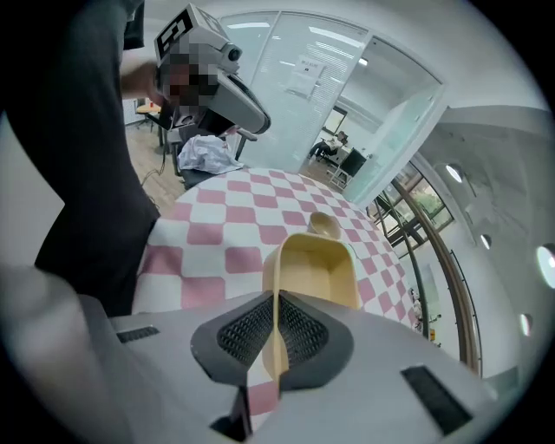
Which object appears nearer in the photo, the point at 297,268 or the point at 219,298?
the point at 297,268

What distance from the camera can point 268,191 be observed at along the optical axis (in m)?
0.483

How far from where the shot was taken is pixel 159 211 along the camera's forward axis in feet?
3.334

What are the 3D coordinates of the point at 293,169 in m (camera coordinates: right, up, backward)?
(0.217, 0.754, -1.681)

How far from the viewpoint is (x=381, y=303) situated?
1.090ft

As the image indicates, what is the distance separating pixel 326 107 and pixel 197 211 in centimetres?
167.0

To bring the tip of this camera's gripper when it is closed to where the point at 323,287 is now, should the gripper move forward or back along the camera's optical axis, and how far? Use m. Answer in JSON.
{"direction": "forward", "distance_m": 0.050}

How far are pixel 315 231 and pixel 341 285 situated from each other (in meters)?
0.245

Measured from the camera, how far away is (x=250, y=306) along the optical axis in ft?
0.266

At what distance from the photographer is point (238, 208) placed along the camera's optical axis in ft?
1.237

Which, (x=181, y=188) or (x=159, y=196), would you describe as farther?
(x=181, y=188)

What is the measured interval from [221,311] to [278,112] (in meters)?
1.941

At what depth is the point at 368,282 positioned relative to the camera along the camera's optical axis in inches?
14.67

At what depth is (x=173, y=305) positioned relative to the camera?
0.177 meters

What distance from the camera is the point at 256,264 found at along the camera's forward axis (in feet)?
0.957

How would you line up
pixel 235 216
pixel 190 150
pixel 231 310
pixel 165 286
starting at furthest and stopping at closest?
pixel 190 150 > pixel 235 216 > pixel 165 286 > pixel 231 310

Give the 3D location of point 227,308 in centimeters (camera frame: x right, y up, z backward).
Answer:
(-3.2, -5.4, -7.3)

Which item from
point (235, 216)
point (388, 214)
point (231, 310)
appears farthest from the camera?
point (388, 214)

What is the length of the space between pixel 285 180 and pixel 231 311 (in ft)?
1.902

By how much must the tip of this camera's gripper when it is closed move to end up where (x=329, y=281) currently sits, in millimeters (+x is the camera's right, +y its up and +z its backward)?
(76, -23, -53)

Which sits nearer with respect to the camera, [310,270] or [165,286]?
[310,270]

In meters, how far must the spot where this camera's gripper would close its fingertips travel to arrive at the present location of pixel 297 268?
0.059

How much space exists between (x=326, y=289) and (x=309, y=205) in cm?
40.3

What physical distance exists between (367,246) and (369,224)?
212mm

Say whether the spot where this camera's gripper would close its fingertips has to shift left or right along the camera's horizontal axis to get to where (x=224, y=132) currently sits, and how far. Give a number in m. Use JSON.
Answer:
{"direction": "left", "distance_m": 0.069}

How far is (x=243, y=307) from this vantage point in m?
0.078

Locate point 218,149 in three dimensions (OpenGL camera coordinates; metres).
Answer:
(-0.460, 0.584, -0.874)
